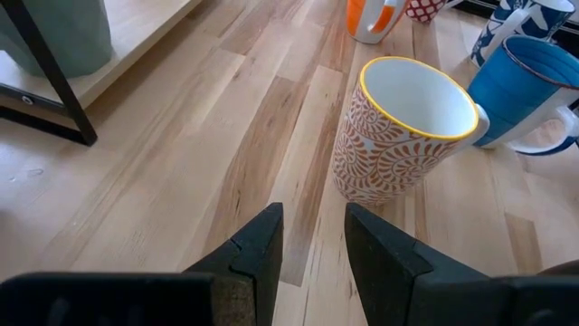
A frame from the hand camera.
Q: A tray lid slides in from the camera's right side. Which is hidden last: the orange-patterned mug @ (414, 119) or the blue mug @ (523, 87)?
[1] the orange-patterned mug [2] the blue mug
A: 1
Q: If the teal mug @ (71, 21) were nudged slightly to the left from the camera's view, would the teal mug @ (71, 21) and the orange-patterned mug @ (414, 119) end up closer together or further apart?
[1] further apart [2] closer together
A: 1
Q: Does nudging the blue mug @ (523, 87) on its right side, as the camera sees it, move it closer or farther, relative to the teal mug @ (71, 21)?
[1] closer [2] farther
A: 1
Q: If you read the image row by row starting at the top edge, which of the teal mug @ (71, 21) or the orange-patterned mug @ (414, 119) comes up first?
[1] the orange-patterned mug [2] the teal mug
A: 2
